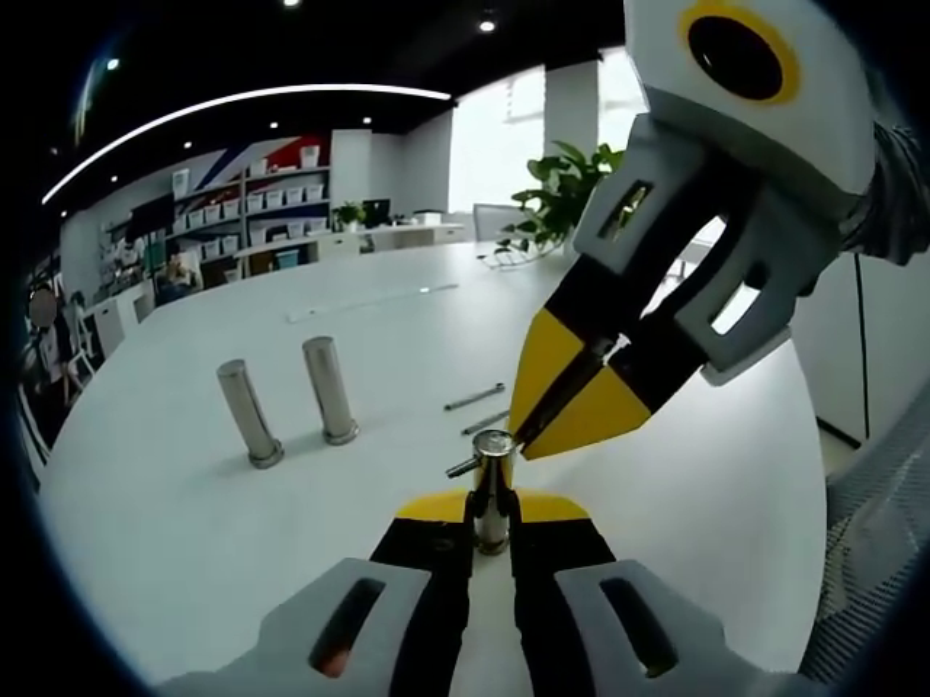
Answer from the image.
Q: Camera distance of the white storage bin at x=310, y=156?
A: 133.6 in.
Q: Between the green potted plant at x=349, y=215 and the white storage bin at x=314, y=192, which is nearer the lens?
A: The green potted plant.
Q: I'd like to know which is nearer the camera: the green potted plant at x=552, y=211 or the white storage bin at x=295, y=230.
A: The green potted plant.
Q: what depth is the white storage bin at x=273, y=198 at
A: 129.6 in.
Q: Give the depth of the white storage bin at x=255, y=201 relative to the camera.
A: 123.7 in.
